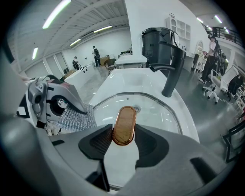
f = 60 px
Depth estimate for the white sink at pixel (126, 82), please. Answer: Estimated at 0.410 meters.
Depth estimate for the lid at pixel (153, 111), please. Answer: Estimated at 0.190 meters.
Depth estimate for pixel (165, 56), please. Answer: Estimated at 0.833 meters.
Depth estimate for pixel (155, 81), please. Answer: Estimated at 0.312 meters.
Depth estimate for pixel (85, 53), please. Answer: Estimated at 3.703 meters.
